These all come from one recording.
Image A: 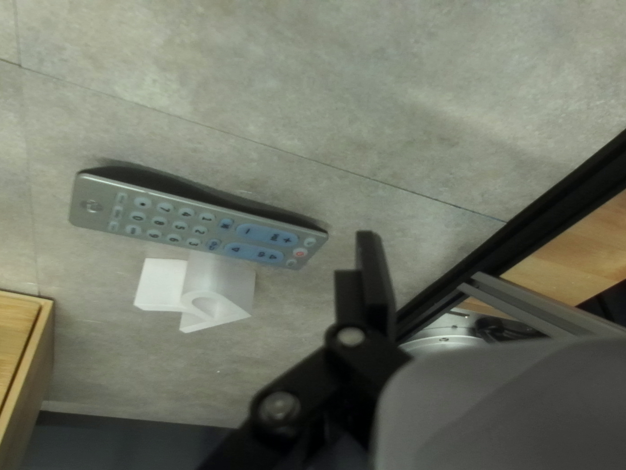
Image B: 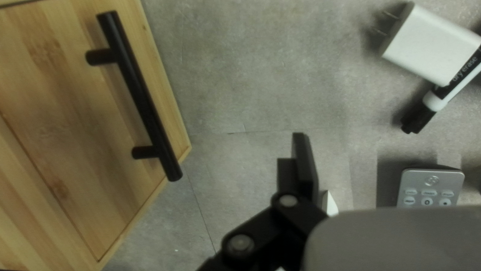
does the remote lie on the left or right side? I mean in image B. right
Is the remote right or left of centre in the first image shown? left
